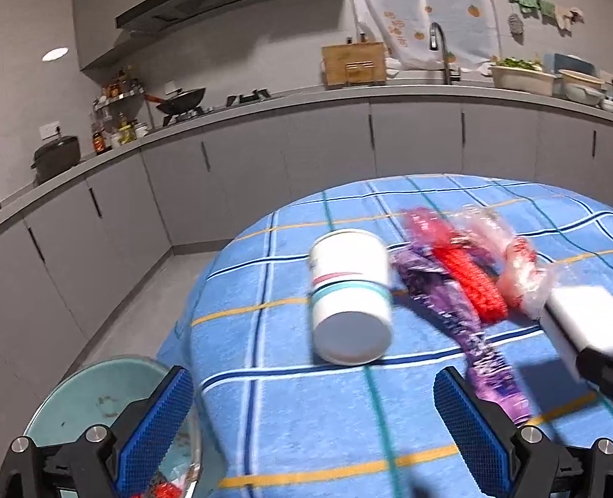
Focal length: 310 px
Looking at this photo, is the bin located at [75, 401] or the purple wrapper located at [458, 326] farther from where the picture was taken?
bin
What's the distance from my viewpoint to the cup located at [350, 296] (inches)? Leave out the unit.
7.5
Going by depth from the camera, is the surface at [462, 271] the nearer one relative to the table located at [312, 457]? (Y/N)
N
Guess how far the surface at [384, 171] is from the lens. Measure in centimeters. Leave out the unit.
142.4
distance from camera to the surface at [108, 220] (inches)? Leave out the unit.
51.8
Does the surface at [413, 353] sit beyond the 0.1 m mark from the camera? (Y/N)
Y
